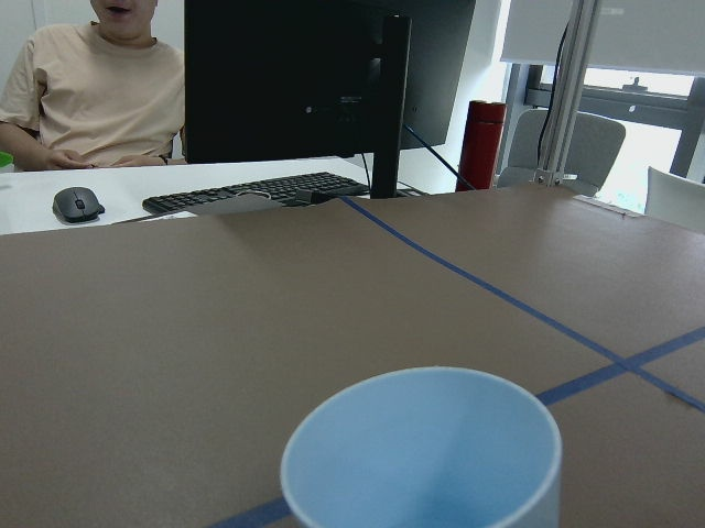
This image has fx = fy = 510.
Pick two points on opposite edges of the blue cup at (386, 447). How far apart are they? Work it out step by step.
Physical size ≈ 9.5 cm
Edges: (286, 447), (561, 447)
Apparent size = 561 - 286 = 275 px
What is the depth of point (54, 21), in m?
1.888
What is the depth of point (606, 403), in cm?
30.8
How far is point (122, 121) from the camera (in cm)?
131.5
